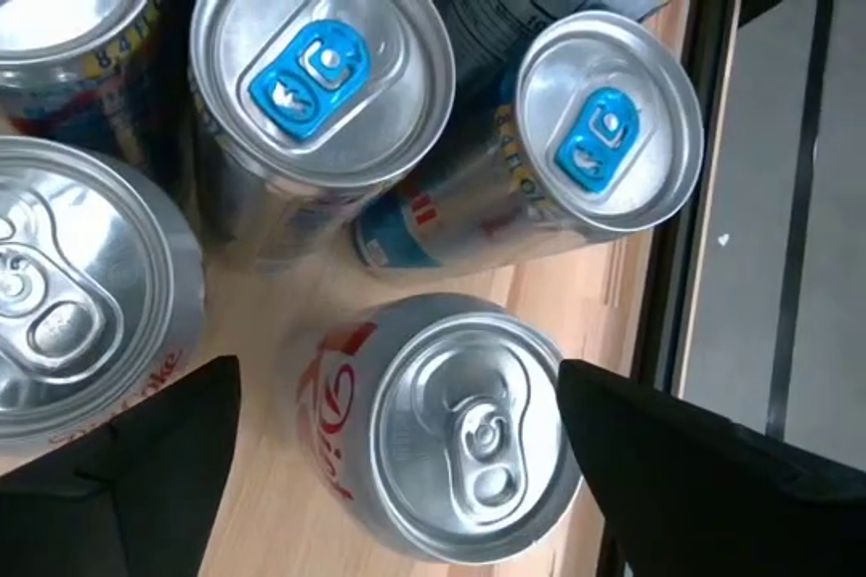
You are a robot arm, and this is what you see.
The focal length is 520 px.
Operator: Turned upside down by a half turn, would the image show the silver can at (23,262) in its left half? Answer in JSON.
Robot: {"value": "no"}
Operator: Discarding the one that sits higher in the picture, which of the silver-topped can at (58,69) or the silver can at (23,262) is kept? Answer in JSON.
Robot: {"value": "the silver can"}
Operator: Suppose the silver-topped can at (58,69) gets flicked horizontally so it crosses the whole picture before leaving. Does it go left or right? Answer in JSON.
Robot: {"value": "right"}
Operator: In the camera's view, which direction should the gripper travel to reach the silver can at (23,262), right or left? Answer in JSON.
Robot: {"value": "left"}
